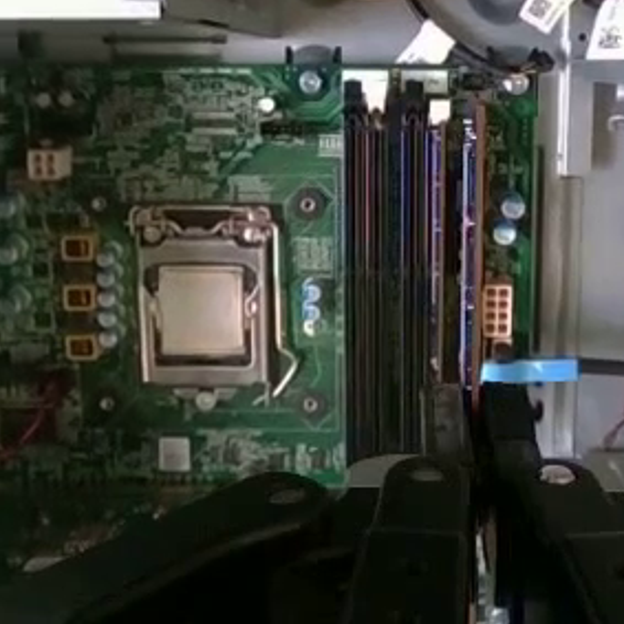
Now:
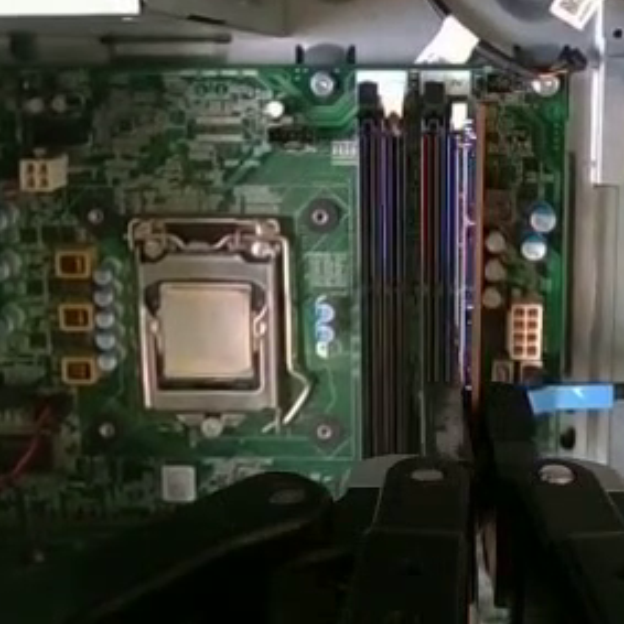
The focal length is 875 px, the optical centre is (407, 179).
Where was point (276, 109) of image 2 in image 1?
[268, 104]
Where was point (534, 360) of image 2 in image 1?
[505, 337]
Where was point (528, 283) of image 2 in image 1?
[499, 266]
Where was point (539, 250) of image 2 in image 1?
[509, 235]
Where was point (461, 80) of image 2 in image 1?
[439, 79]
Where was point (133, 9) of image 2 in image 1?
[154, 15]
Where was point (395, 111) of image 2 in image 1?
[378, 107]
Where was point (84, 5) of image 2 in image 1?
[110, 11]
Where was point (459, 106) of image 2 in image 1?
[438, 103]
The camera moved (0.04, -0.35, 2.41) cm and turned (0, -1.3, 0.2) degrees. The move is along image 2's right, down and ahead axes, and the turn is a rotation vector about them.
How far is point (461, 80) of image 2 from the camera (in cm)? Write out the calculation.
In image 1: (439, 79)
Lens distortion: small
Corrected for the turn = (439, 79) rotated by (0, 1.3, -0.2) degrees = (459, 79)
Shift in x = 459 - 461 = -2 px, too small to triangulate
Depth by eye: about 28.2 cm
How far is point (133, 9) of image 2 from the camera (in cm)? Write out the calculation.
In image 1: (154, 15)
Lens distortion: small
Corrected for the turn = (154, 15) rotated by (0, 1.3, -0.2) degrees = (175, 17)
Shift in x = 175 - 133 = 42 px
Pixels from centre = 175 - 407 = -232 px
Depth = (focal length * move right - pixels from centre * move ahead) / shift = (875 * 0.04 - (-232) * 2.41) / 42 = (35 - (-559.12)) / 42 = 594.12 / 42 = 14.1 cm
